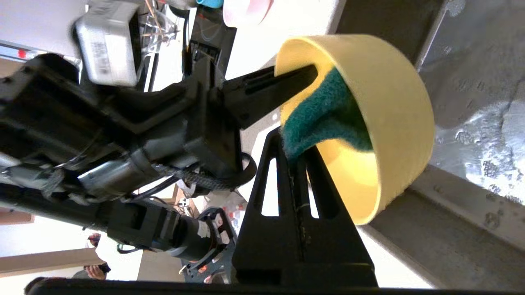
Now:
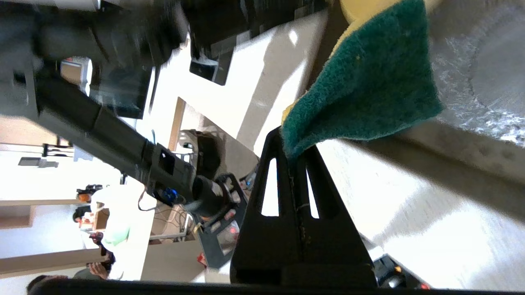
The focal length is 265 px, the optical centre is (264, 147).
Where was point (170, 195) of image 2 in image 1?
[143, 244]
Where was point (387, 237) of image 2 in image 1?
out of view
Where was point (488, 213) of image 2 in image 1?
out of view
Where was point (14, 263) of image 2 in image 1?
[12, 262]
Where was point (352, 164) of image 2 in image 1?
hidden
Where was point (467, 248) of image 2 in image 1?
out of view
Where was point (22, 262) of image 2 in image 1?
[20, 261]
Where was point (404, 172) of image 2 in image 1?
[421, 274]
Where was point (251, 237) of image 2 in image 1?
on the gripper
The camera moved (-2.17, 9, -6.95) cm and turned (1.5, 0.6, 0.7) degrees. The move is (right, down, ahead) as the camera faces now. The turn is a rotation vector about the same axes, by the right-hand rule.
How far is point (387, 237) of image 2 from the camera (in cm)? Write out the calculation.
Same point in image 1: out of view, so can't triangulate
Estimated depth ≈ 31.3 cm
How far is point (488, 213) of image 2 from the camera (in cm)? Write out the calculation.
Same point in image 1: out of view, so can't triangulate
Estimated depth ≈ 23.8 cm
